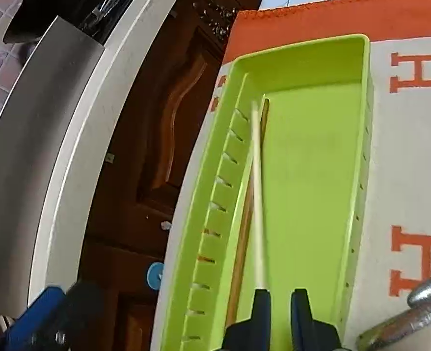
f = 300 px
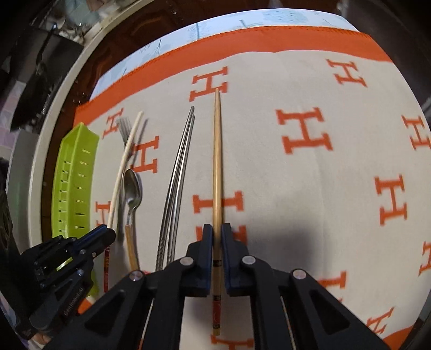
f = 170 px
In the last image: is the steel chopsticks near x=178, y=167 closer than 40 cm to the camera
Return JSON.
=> {"result": true}
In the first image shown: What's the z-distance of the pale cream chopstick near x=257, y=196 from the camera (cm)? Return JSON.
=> {"result_cm": 23.2}
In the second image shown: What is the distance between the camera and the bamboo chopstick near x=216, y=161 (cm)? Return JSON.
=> {"result_cm": 14.2}
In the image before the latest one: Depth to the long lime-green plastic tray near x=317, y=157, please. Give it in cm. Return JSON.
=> {"result_cm": 21.6}
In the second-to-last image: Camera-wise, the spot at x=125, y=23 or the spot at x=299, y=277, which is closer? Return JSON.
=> {"result": "spot at x=299, y=277"}
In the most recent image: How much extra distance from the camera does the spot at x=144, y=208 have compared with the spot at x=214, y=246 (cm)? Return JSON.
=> {"result_cm": 4.9}
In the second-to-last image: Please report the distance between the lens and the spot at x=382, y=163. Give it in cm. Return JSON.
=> {"result_cm": 18.3}
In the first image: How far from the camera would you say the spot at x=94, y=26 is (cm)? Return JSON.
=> {"result_cm": 42.9}
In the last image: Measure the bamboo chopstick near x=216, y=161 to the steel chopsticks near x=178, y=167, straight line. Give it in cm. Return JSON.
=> {"result_cm": 4.2}
